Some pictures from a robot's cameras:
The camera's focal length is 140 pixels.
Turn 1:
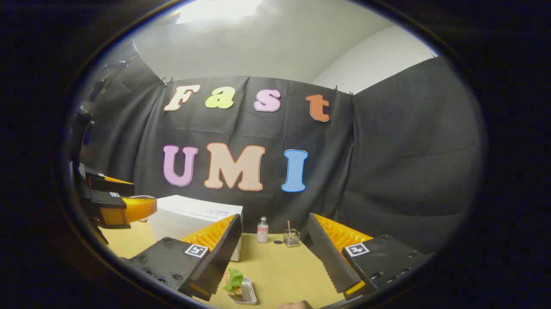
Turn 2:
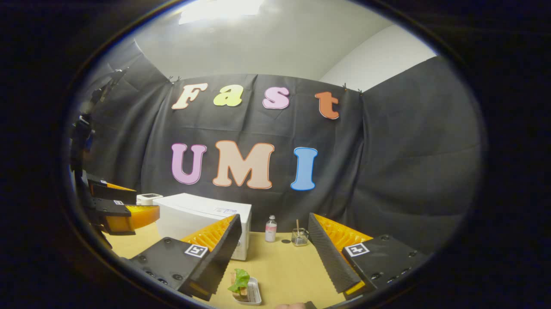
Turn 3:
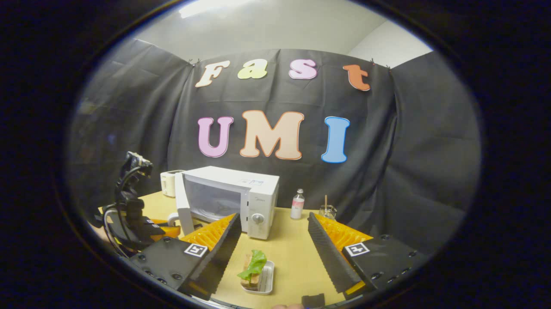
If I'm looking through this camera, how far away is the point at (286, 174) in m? 0.798
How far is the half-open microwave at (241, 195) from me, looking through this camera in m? 0.482
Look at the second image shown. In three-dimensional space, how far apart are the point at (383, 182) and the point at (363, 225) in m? 0.343
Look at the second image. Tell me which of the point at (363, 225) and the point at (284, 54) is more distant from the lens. point at (284, 54)
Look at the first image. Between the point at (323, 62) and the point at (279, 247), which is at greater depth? point at (323, 62)
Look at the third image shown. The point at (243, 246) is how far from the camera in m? 0.410
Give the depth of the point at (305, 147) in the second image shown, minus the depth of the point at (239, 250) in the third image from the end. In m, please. 0.391
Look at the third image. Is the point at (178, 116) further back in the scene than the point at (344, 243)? yes
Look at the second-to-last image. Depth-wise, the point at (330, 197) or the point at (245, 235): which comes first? point at (245, 235)
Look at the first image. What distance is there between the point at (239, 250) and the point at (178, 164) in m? 0.698
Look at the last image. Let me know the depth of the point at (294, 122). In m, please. 0.758
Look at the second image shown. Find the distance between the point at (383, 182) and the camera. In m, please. 0.611
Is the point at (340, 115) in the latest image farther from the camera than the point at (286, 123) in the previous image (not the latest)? no
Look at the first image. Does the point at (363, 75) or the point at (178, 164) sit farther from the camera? point at (363, 75)
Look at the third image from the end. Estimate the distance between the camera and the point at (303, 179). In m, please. 0.873
